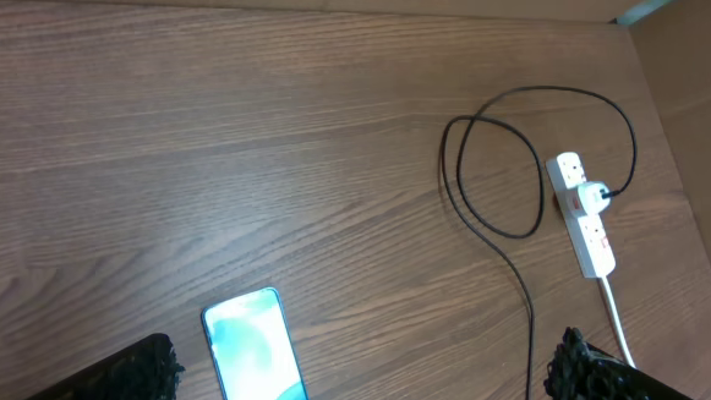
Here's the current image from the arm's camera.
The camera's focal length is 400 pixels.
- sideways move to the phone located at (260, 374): left by 11.0 cm
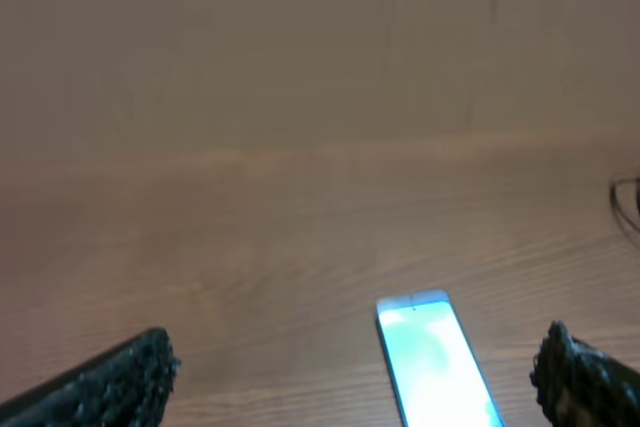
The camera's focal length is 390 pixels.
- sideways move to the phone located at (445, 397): right by 6.7 cm
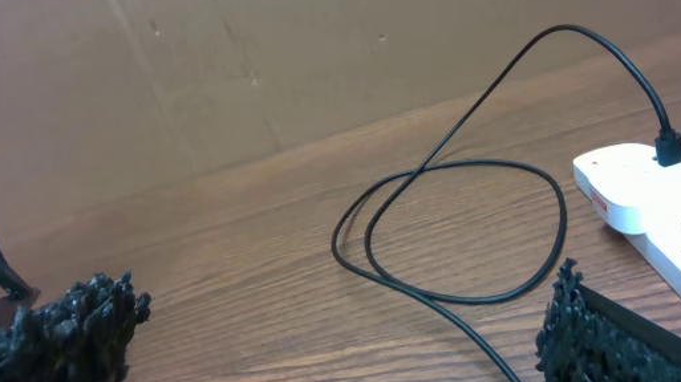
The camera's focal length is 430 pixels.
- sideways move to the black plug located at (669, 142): right by 20.4 cm
